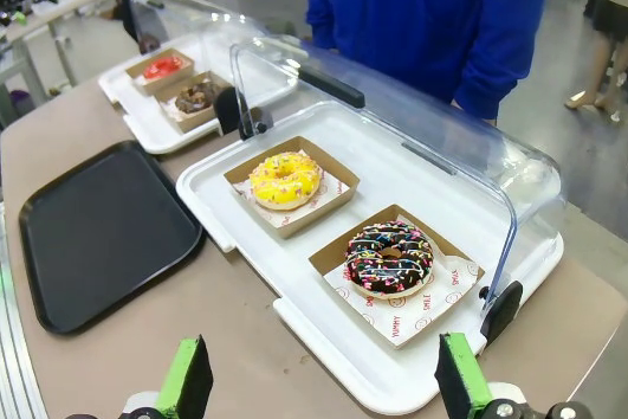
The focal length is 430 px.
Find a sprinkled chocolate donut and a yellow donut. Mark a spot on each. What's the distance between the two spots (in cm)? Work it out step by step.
Sprinkled chocolate donut: at (388, 257), depth ≈ 44.1 cm
Yellow donut: at (285, 180), depth ≈ 54.1 cm
Difference across the image ≈ 15.0 cm
Depth difference = 54.1 - 44.1 = 10.0 cm
Distance = √(difference across the image² + depth difference²) = √(15.0² + 10.0²) = 18.0 cm
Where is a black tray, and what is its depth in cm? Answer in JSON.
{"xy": [107, 230], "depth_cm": 54.9}
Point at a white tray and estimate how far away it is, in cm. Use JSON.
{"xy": [390, 379], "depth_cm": 38.4}
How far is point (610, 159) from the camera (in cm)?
200.8
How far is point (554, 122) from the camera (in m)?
2.268
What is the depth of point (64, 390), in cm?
37.6
